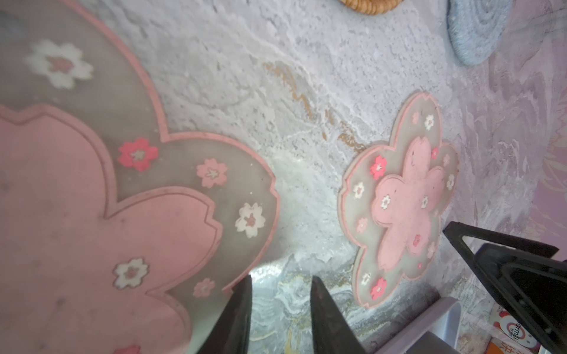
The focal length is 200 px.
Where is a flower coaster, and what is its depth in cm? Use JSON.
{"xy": [398, 183], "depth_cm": 14.6}
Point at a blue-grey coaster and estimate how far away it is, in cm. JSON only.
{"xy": [477, 19], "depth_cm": 15.5}
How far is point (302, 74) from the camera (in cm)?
9.4
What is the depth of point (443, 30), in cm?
14.7
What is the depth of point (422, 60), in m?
0.140
